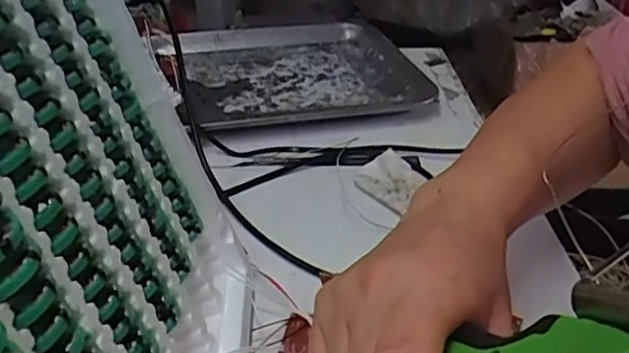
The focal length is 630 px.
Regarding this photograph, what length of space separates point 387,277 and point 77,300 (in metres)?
0.110

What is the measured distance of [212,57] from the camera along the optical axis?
0.704m

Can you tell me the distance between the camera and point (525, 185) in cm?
31.7

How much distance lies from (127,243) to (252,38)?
0.509 metres

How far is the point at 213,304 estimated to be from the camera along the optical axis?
1.103 feet

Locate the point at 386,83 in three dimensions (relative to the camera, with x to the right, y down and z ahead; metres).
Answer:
(0.075, -0.097, 0.657)

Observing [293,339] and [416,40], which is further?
[416,40]

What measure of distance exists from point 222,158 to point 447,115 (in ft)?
0.742

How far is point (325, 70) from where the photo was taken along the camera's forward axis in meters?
0.693

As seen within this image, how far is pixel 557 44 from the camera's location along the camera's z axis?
203.1cm

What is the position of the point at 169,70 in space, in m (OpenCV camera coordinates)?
(-0.142, -0.104, 0.614)

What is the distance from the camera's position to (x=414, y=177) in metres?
0.480

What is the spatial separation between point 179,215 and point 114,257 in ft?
0.253

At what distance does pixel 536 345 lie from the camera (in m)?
0.192

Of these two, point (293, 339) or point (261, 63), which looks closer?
point (293, 339)

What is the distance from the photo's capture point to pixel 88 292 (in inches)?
8.55

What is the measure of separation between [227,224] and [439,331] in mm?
178

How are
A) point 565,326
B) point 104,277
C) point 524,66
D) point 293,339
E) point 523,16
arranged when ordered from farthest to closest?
point 523,16 → point 524,66 → point 293,339 → point 104,277 → point 565,326

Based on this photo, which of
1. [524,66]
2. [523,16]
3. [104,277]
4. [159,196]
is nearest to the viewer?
[104,277]

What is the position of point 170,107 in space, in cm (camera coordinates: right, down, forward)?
(-7.2, -3.4, 31.5)

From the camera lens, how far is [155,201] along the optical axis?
29.2 cm

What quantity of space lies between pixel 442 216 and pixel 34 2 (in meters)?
0.186

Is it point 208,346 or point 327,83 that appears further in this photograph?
point 327,83
